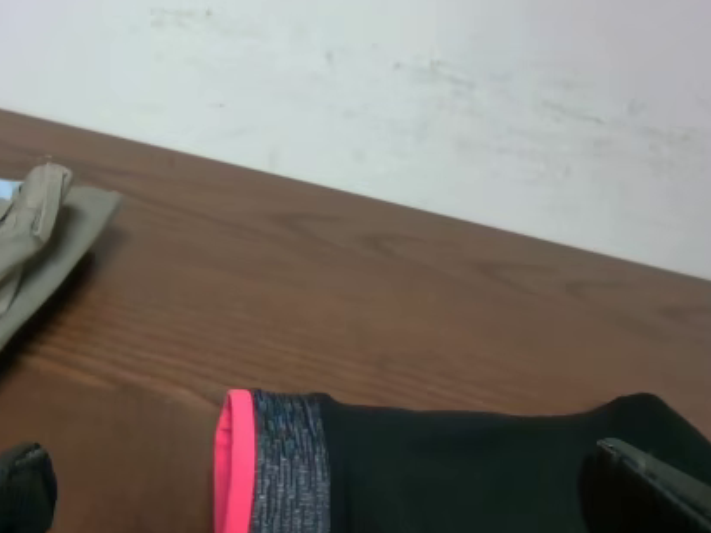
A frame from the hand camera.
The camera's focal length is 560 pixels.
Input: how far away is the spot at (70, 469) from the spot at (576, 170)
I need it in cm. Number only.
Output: 54.0
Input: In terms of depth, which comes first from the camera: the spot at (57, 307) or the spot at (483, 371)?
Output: spot at (57, 307)
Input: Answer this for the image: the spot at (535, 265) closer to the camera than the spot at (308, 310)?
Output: No
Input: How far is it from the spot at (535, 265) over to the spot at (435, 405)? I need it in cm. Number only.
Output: 26.9
